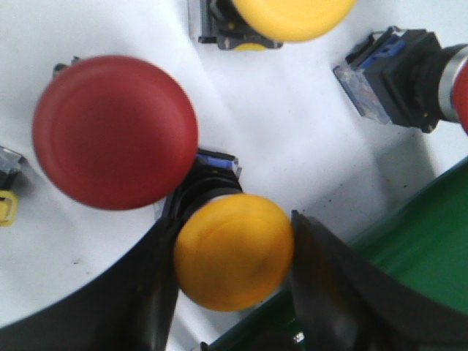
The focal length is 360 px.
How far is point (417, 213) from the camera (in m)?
0.139
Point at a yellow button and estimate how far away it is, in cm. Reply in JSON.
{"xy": [232, 251], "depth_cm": 10.4}
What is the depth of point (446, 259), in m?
0.140
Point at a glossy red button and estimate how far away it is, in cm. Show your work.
Pixel: (114, 132)
Edges: (115, 55), (115, 210)
Apparent span = 210 - 55 = 155 px
Physical span ≈ 3.7 cm
Depth = focal length * physical span / apparent span = 360 * 3.7 / 155 = 8.6 cm
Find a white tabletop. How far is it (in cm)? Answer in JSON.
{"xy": [292, 140], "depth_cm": 18.6}
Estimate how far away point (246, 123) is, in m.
0.176
